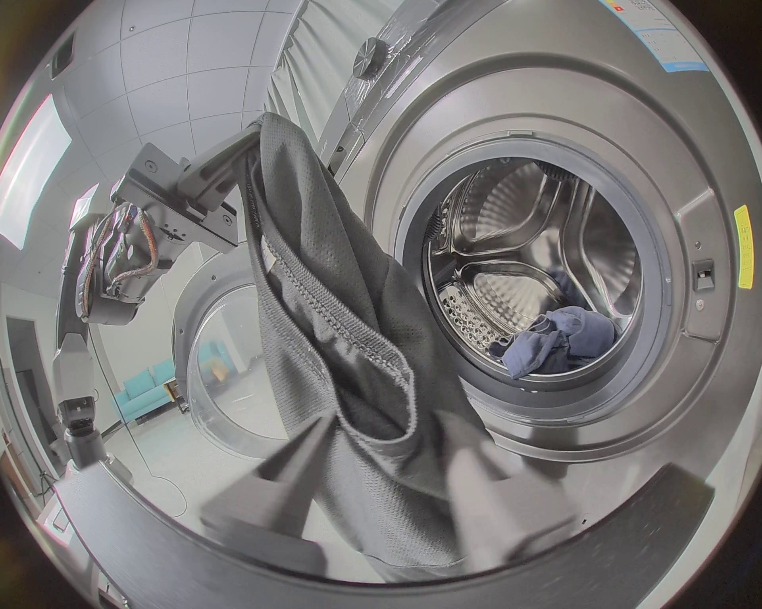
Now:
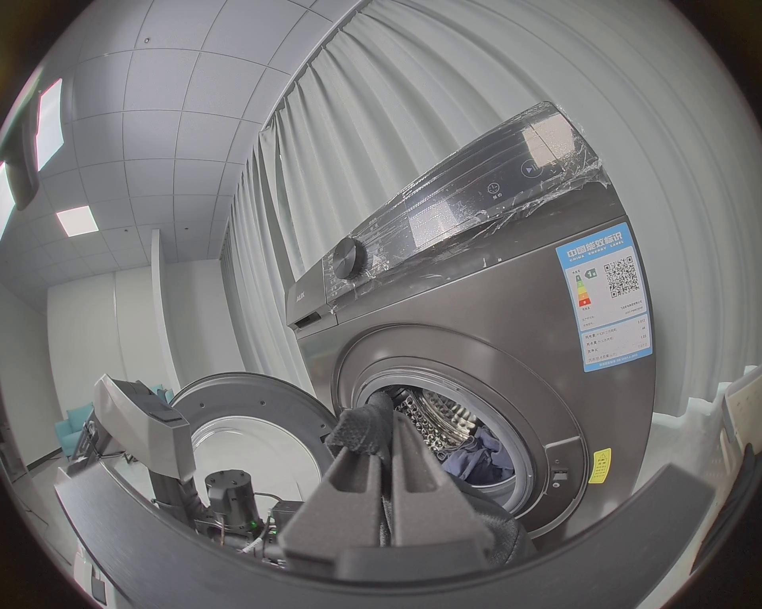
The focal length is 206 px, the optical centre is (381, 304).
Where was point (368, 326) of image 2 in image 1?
[401, 116]
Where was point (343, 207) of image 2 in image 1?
hidden
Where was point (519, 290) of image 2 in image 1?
out of view
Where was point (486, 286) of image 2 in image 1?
out of view
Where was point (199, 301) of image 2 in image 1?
hidden
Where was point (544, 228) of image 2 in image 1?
out of view
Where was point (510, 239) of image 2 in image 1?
out of view
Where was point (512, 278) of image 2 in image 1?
out of view
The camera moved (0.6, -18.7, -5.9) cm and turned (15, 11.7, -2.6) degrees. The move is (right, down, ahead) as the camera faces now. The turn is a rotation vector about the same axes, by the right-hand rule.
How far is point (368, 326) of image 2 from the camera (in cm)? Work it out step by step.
Match in image 1: (401, 116)
Lens distortion: too large to triangulate
Estimated depth ≈ 28.9 cm
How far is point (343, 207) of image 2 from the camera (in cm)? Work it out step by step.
Match in image 1: hidden, so can't triangulate
Estimated depth ≈ 102.5 cm
